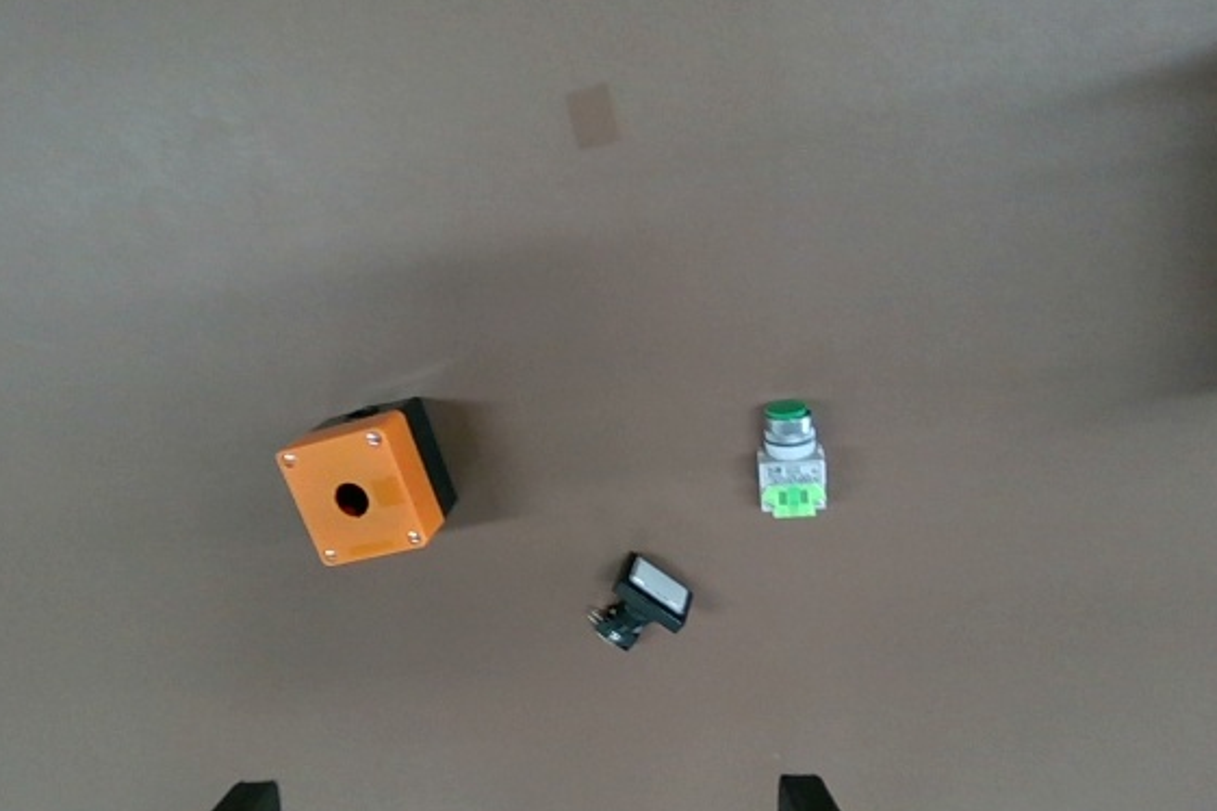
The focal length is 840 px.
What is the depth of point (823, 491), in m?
0.485
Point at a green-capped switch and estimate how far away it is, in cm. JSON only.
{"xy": [788, 462], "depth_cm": 47.9}
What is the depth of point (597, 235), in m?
0.475
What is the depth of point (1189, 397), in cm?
45.7
